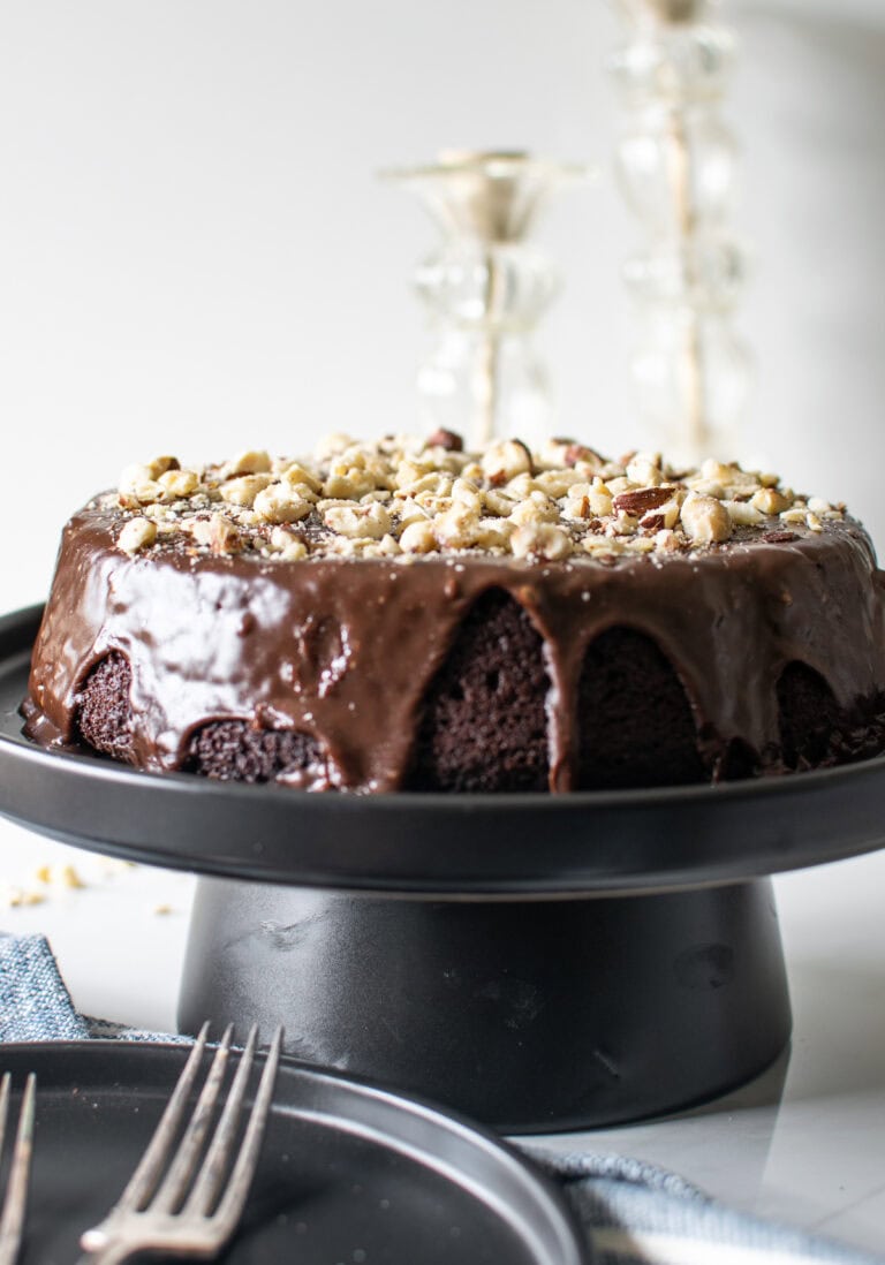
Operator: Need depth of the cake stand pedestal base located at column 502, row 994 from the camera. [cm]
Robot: 66.6 cm.
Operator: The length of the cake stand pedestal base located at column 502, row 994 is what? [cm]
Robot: 15.5 cm.
